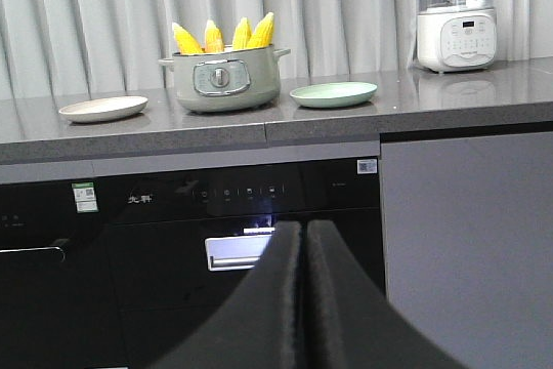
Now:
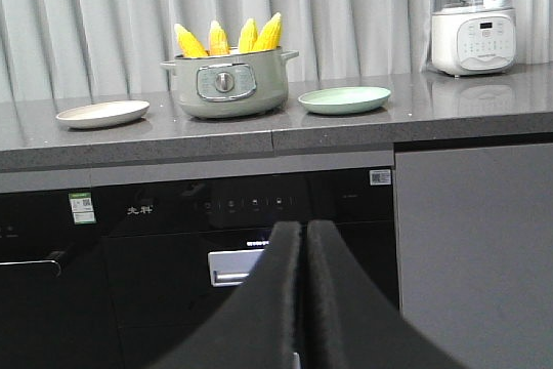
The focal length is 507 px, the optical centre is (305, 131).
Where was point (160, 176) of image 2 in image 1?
[159, 167]
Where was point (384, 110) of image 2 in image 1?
[371, 103]
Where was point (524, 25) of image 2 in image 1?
[505, 23]
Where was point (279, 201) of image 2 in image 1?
[271, 189]
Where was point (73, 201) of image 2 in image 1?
[76, 191]
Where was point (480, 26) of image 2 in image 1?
[463, 24]
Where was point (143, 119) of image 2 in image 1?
[142, 114]
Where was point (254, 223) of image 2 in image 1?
[249, 211]
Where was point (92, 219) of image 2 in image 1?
[95, 208]
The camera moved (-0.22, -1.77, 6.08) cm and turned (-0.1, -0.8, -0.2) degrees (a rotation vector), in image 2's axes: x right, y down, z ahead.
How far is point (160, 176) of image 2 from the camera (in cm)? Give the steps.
Match in image 1: (159, 167)
Lens distortion: small
Without the rotation = (159, 167) rotated by (0.1, 0.8, 0.2) degrees = (167, 165)
Disparity in y = 165 - 176 = -11 px
Pixels from centre = 165 - 131 = 34 px
Depth = (focal length · move down - pixels from centre · move ahead) / disparity = (507 · (-1.77) - 34 · 6.08) / (-11) = (-897.39 - 206.72) / (-11) = -1104.11 / (-11) = 100.4 cm
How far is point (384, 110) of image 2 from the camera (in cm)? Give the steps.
Match in image 1: (371, 103)
Lens distortion: small
Without the rotation = (371, 103) rotated by (0.1, 0.8, 0.2) degrees = (378, 102)
Disparity in y = 102 - 110 = -8 px, too small to triangulate
Estimated depth ≈ 105.3 cm
